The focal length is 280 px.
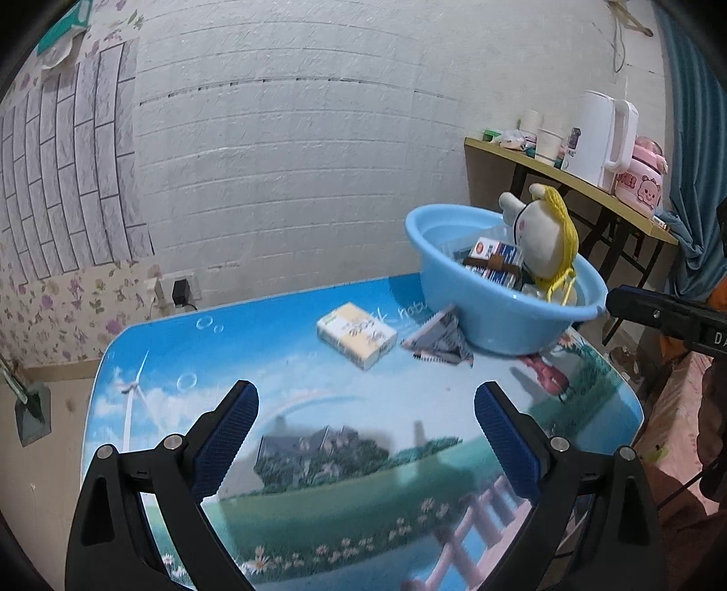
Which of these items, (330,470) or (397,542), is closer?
(397,542)

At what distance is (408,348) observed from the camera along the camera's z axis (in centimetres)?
26.9

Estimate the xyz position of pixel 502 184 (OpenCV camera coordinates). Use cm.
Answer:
(48.8, -42.2, 83.7)

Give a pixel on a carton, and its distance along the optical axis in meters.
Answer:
(491, 250), 0.251 meters

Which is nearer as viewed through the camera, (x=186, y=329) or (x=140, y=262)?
(x=186, y=329)

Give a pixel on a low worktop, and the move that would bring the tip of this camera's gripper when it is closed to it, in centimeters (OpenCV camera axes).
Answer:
[150, 346], offset (-23.0, 1.1, 10.2)

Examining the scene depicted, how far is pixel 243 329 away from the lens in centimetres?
27.1

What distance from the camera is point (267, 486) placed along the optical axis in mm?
151

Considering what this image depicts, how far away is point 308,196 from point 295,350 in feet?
1.712

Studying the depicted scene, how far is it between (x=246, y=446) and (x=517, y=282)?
271 mm

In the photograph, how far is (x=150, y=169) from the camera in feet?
1.489

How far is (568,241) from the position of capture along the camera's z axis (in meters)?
0.191

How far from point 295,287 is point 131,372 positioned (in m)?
0.628

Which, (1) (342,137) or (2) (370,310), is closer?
(2) (370,310)

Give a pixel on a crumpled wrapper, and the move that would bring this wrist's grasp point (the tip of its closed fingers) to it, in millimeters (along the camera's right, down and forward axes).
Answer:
[439, 341], offset (69, 0, 119)

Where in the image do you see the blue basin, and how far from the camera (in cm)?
(495, 314), 21.9 cm

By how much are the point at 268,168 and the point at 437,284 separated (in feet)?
1.743

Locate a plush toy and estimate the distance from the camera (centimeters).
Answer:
(541, 237), 21.3 centimeters

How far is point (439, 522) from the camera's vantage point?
138mm

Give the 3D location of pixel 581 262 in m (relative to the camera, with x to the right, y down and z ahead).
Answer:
(0.286, -0.055, 0.285)

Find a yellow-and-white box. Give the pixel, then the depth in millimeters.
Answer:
(357,334), 248 millimeters

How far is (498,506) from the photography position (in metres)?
0.143

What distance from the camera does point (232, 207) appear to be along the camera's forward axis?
60.3 cm
